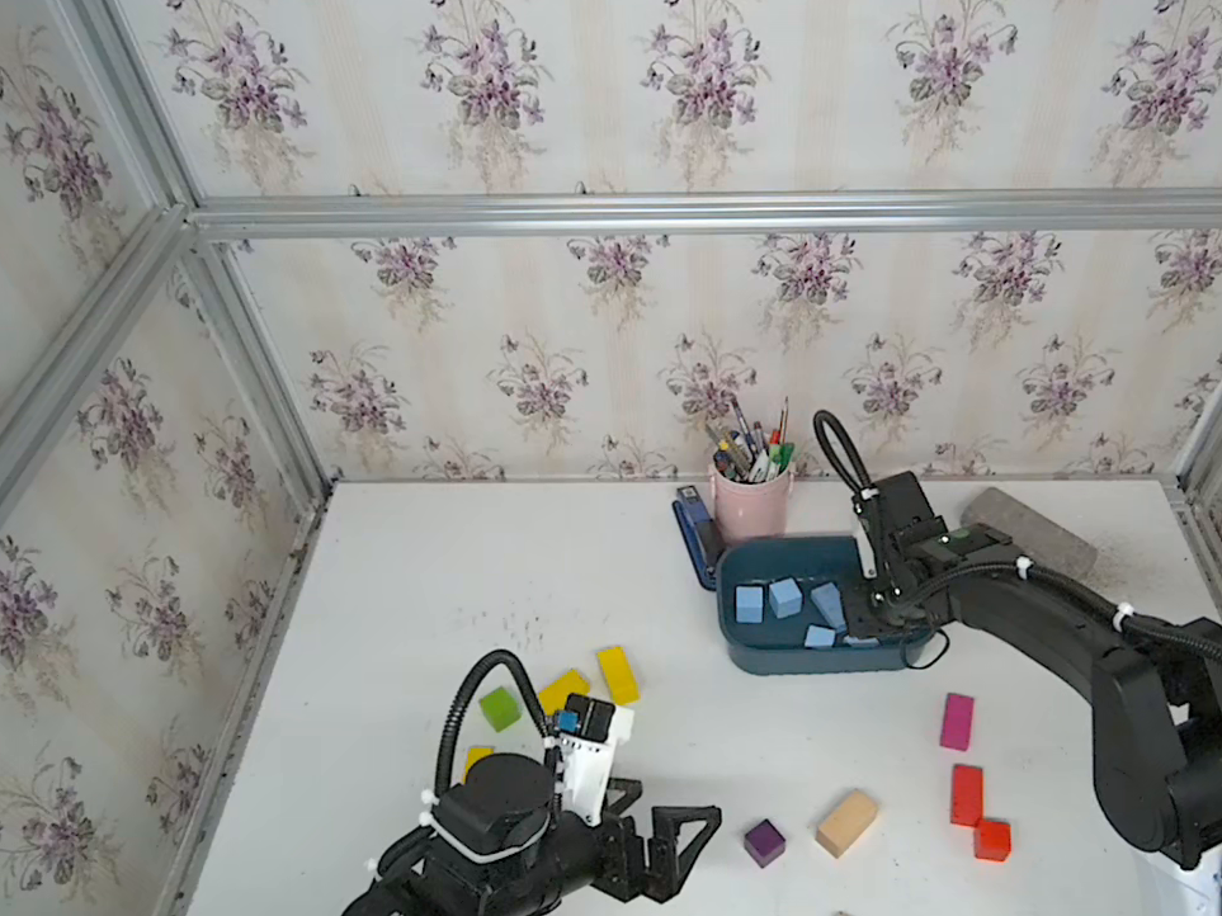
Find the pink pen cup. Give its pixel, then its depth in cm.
(741, 511), 113.2 cm
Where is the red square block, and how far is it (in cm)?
(992, 839), 90.2 cm
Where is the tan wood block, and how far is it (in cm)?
(858, 808), 91.9 cm
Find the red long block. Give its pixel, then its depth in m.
(966, 779), 0.953 m
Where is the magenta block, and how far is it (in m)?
(957, 713), 0.994 m
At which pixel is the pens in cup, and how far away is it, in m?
(749, 457), 1.125 m
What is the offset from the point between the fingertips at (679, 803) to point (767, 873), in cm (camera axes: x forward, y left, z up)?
12.2, -7.7, -9.8
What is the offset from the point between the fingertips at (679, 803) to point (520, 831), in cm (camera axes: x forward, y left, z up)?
-18.2, 9.0, 2.8
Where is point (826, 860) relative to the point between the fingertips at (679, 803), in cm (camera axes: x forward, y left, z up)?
13.2, -13.6, -8.9
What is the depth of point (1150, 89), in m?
0.910
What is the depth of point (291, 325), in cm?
107.1
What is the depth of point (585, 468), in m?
1.250
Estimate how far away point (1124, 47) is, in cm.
88.3
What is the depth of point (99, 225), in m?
0.849
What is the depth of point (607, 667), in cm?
103.5
